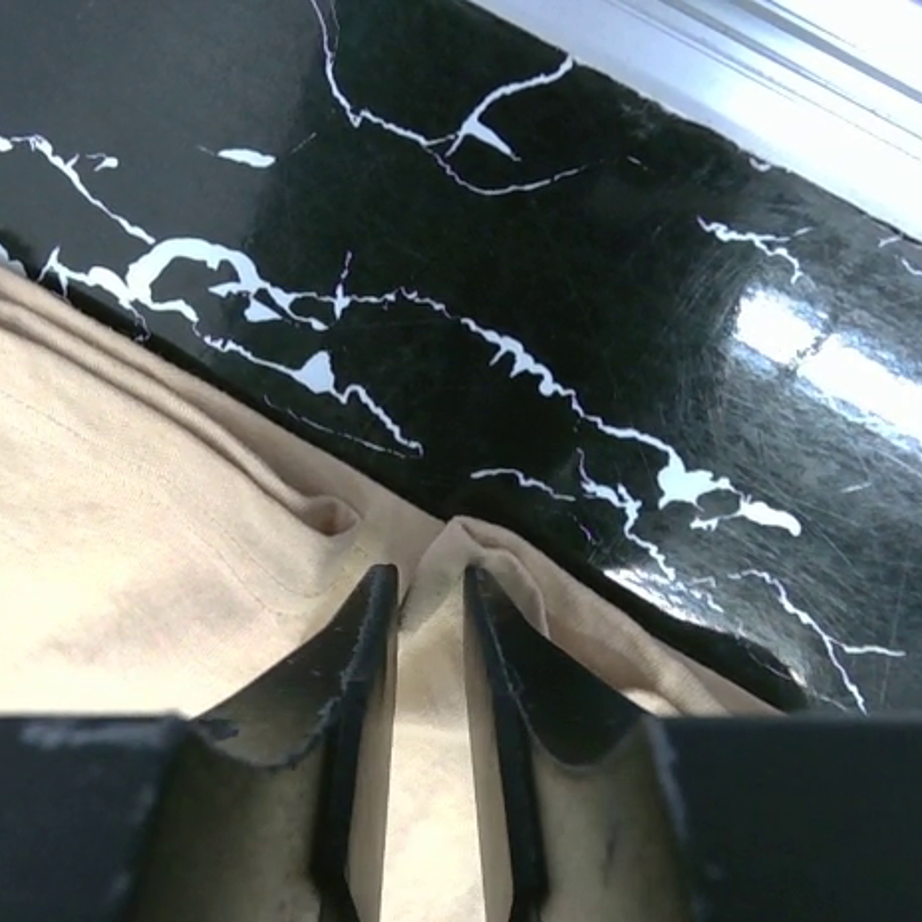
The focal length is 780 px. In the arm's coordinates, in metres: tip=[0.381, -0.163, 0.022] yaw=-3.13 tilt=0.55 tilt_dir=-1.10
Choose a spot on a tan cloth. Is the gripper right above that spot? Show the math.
Tan cloth: at (46, 525)
Going straight down, the gripper lands at: (431, 580)
Error right in the image ≈ -0.089 m
Error up in the image ≈ 0.002 m
Image right, in the arm's axes = (cos(yaw), sin(yaw)) = (cos(-3.13), sin(-3.13)) = (-1.000, -0.012)
Image up, in the arm's axes = (-sin(yaw), cos(yaw)) = (0.012, -1.000)
Move = error right × image right + error up × image up = -0.089 × (-1.000, -0.012) + 0.002 × (0.012, -1.000) = (0.089, -0.001) m
New position = tip + move = (0.381, -0.163) + (0.089, -0.001) = (0.470, -0.164) m
Distance to move = √(0.089² + (-0.001)²) = 0.089 m
Lined up (within 0.02 m)? 0.089 ≥ 0.02, so no
